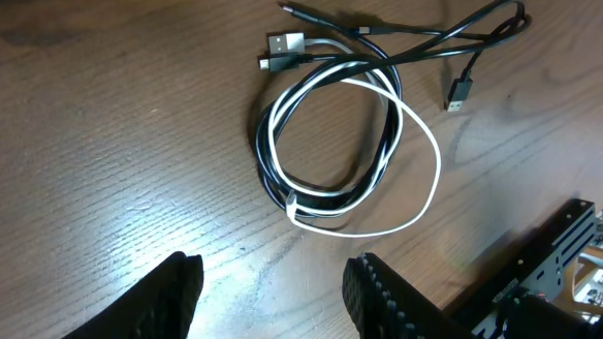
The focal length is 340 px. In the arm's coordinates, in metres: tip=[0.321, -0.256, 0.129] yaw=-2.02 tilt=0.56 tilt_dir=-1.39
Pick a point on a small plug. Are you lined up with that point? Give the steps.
Small plug: pixel (462, 85)
Going straight down, the gripper lands at: (177, 177)
Gap right in the image: about 0.239 m
Gap up in the image: about 0.068 m
Image right, in the arm's axes = (cos(yaw), sin(yaw)) = (cos(-2.02), sin(-2.02)) = (-0.434, -0.901)
Image up, in the arm's axes = (-sin(yaw), cos(yaw)) = (0.901, -0.434)
Move = gap right * image right + gap up * image up = 0.239 * (-0.434, -0.901) + 0.068 * (0.901, -0.434) = (-0.042, -0.245) m
New position = tip + move = (0.321, -0.256) + (-0.042, -0.245) = (0.279, -0.501) m
Length of the move = sqrt((-0.042)^2 + (-0.245)^2) = 0.249 m
Lined up (within 0.02 m)? 0.249 >= 0.02, so no
